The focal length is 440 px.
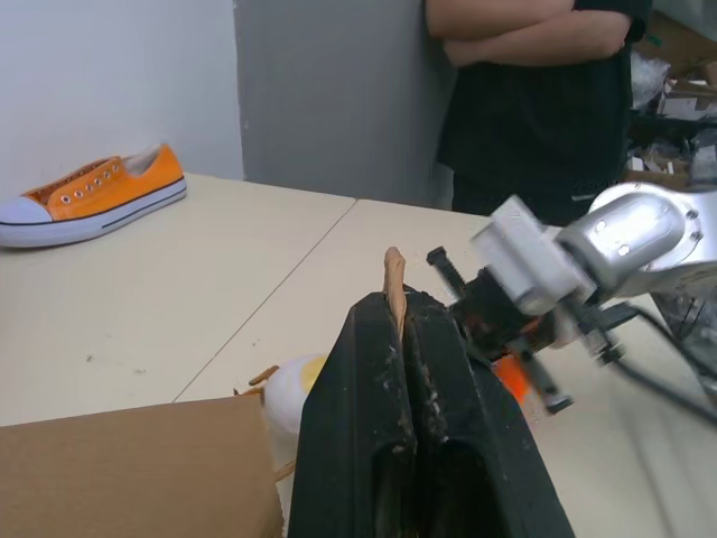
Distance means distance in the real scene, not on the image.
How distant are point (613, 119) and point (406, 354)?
981mm

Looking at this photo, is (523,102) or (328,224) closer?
(328,224)

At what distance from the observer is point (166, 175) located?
63.0cm

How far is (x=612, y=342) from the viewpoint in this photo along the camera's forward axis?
0.216m

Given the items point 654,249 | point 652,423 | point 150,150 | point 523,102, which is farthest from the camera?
point 523,102

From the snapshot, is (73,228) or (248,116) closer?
(73,228)

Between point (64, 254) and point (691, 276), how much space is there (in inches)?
22.48

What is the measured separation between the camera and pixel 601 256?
0.743ft

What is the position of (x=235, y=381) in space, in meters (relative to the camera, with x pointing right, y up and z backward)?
(-0.092, -0.083, -0.332)

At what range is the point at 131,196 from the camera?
573mm

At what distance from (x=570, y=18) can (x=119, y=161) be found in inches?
31.09

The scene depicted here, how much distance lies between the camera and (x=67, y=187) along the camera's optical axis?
1.685 feet

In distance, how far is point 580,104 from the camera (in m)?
0.847

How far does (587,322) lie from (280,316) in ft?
0.865

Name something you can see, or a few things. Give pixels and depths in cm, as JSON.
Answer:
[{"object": "person", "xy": [539, 90], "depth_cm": 85.2}]

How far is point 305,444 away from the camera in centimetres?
6.0

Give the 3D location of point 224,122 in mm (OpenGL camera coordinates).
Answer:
(-273, 304, -901)

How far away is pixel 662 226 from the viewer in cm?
23.1
